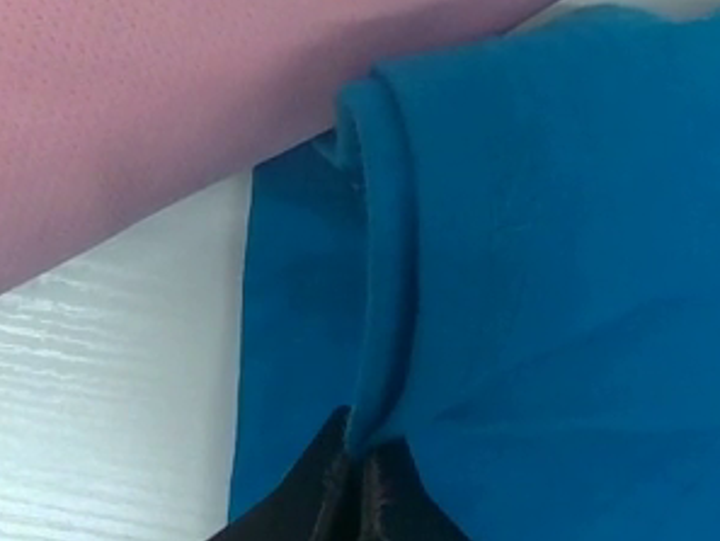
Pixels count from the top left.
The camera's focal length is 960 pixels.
Input: How much more distant than the point at x=3, y=23 is the point at x=301, y=326?
A: 54mm
B: 32mm
C: 146mm
D: 88mm
Output: D
Input: Along the viewing direction, how far away is the point at x=226, y=408?
A: 101mm
B: 209mm
C: 48mm
D: 435mm
Output: B
Input: Tell me how far into the scene the point at x=495, y=513 sits, measured from the camera.
A: 68mm
B: 38mm
C: 121mm
D: 216mm
Output: D
Input: Tell me the distance between the point at x=277, y=270 and the point at x=260, y=192.
Output: 17mm
Input: How far away does the point at x=318, y=202 sit from the point where this was shot?
A: 284mm
B: 198mm
Output: B
Input: Tell me the distance from the camera to the point at x=277, y=270.
A: 98mm
B: 201mm
Output: B
Input: What distance is the point at x=260, y=192 from the camera at?
A: 98mm
B: 49mm
C: 396mm
D: 197mm
Output: D
